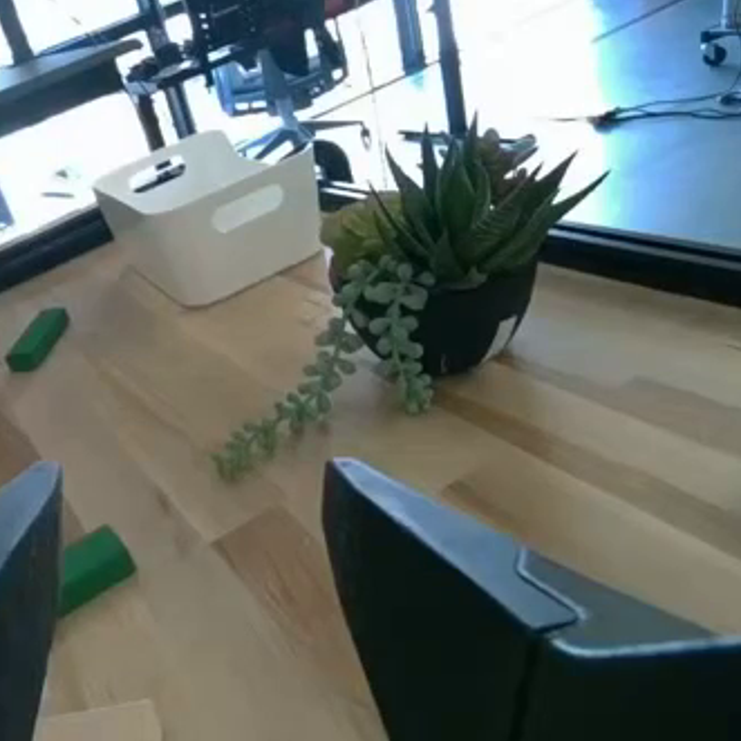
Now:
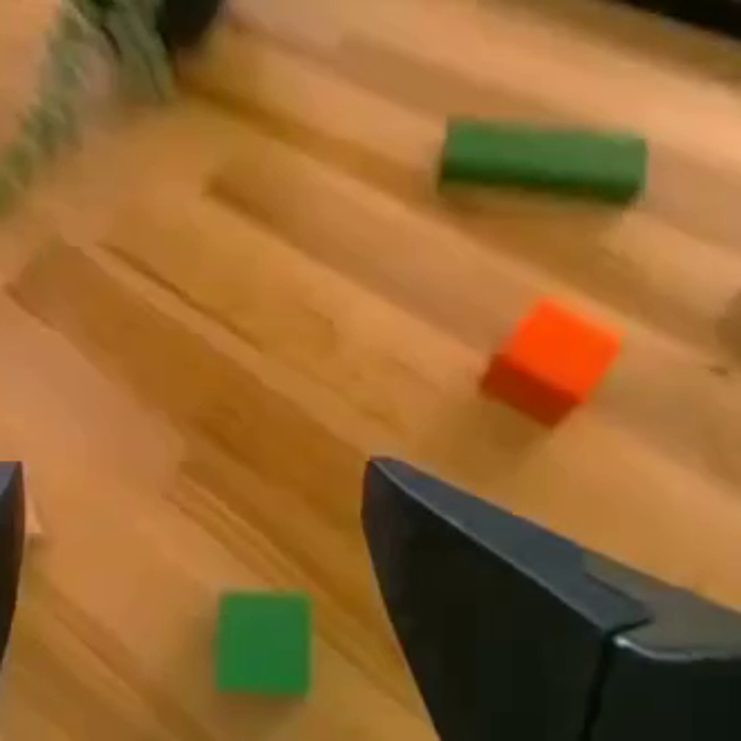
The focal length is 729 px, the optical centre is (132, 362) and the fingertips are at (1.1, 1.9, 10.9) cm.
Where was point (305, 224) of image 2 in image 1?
[553, 532]
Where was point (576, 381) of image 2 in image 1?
out of view
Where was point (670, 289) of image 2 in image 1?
out of view
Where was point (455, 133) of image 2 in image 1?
out of view
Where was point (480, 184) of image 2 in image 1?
out of view
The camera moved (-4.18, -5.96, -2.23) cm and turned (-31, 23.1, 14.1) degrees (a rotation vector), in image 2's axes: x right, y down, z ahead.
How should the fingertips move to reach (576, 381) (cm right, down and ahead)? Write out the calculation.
In image 1: out of view, so can't triangulate
Depth by eye: about 24.4 cm
Right of the camera: about 15.0 cm
Down from the camera: about 0.7 cm
Offset = (right, down, depth) - fingertips = (15.0, 0.7, 24.4) - (1.1, 1.9, 10.9) = (13.9, -1.2, 13.5) cm
Between the fingers? no
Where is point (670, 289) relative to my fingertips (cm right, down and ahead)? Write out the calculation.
In image 1: out of view, so can't triangulate
Depth by eye: about 28.3 cm
Right of the camera: about 21.2 cm
Down from the camera: about -2.9 cm
Offset = (right, down, depth) - fingertips = (21.2, -2.9, 28.3) - (1.1, 1.9, 10.9) = (20.1, -4.8, 17.4) cm
Between the fingers? no
